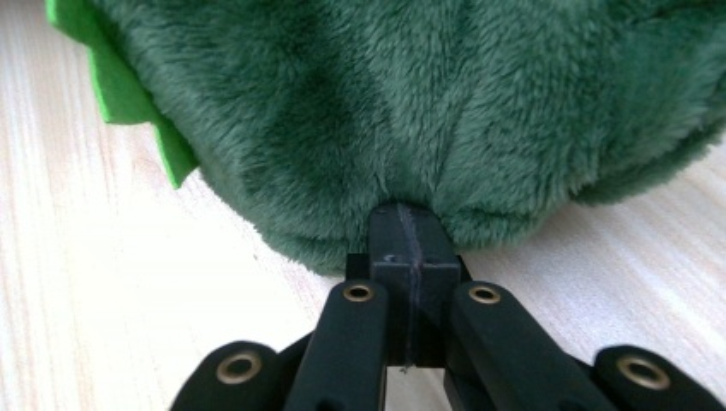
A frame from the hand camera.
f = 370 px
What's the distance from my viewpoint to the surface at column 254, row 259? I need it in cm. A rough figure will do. ~12 centimeters
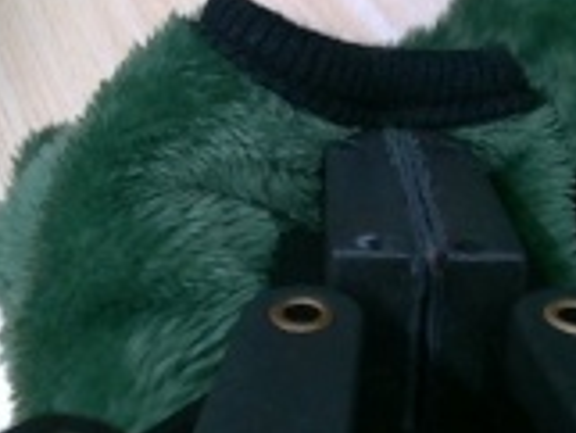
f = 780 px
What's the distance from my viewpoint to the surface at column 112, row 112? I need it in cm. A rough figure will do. ~10 centimeters
